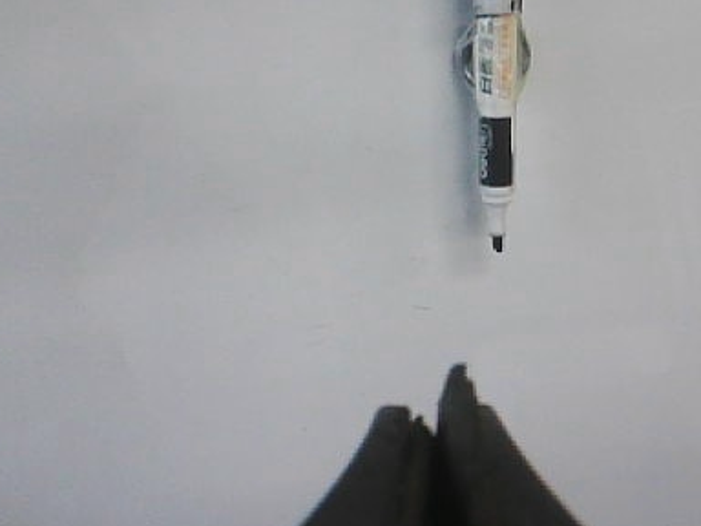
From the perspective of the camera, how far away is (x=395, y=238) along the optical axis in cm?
39.6

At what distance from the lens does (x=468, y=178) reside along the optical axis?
386mm

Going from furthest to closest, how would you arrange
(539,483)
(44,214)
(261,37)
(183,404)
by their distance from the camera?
(183,404) > (44,214) > (261,37) > (539,483)

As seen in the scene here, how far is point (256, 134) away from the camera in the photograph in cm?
38.0

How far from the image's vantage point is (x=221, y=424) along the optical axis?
430 millimetres

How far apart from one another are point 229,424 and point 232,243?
0.296 feet

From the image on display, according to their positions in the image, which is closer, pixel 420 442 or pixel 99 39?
pixel 420 442

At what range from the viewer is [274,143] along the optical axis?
381mm

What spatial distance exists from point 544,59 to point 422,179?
0.235 feet

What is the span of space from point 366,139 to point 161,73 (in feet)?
0.280

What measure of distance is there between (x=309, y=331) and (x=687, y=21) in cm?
21.0

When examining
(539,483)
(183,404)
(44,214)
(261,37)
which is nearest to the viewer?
(539,483)

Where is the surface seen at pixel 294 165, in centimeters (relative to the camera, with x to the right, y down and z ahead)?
(-2.3, -4.1, 38.5)

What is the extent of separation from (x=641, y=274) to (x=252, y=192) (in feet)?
0.585

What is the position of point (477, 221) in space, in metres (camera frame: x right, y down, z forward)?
(0.056, -0.018, 0.393)

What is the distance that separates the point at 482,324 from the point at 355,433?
0.082m

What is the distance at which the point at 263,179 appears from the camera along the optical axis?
38.7 centimetres

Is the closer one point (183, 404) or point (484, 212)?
point (484, 212)

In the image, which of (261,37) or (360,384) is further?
(360,384)

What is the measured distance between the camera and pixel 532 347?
41.6 centimetres

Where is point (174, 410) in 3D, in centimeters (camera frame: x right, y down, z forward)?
(-8.1, 6.8, 42.7)

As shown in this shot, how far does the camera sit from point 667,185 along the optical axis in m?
0.386

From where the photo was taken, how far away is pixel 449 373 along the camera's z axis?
1.341 ft
